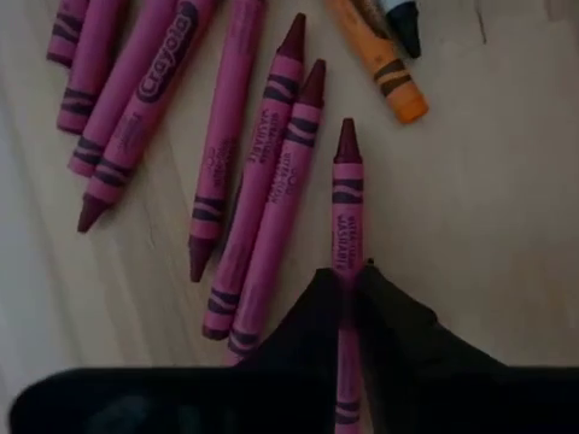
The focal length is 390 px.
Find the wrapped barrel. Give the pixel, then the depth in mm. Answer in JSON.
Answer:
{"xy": [345, 261], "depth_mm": 103}

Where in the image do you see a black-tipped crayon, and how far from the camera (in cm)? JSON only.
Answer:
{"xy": [404, 22], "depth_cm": 9.5}

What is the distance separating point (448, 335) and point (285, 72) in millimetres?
75

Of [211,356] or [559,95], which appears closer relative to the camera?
[559,95]

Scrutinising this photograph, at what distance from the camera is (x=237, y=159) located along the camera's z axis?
0.365 ft

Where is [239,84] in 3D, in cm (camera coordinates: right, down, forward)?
(-1.3, -3.5, 10.6)

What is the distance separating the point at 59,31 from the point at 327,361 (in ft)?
0.373

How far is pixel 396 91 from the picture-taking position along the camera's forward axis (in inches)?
3.82

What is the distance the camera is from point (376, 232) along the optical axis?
106mm

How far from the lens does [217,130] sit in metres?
0.107

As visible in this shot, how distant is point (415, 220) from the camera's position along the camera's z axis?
0.104m

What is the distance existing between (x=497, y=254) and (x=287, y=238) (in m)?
0.057

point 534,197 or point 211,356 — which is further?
point 211,356

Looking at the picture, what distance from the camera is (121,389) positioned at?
35 mm

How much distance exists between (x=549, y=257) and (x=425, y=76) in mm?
58

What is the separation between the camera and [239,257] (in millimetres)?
109

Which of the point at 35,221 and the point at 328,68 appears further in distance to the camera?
the point at 35,221

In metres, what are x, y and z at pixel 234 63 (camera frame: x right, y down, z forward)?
(-0.014, -0.041, 0.105)

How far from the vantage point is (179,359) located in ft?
0.399

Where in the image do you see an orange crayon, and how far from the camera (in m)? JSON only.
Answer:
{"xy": [379, 54], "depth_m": 0.097}
